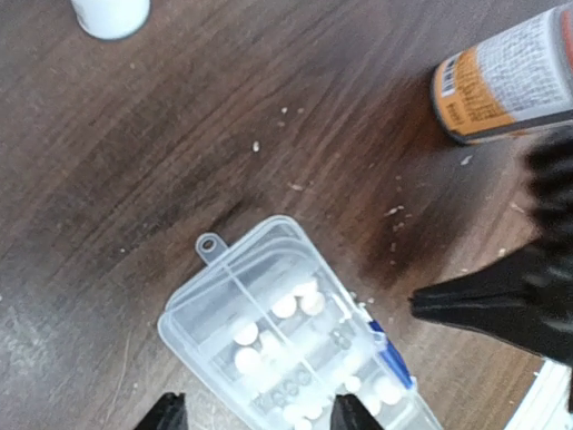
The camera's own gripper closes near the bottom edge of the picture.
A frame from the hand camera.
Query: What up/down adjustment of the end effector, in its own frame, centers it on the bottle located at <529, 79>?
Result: up: 9.0 cm
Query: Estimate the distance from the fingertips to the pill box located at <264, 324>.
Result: 6.5 cm
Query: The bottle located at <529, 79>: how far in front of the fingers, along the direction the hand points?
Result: 7.0 cm
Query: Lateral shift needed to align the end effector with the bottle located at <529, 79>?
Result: right: 11.0 cm
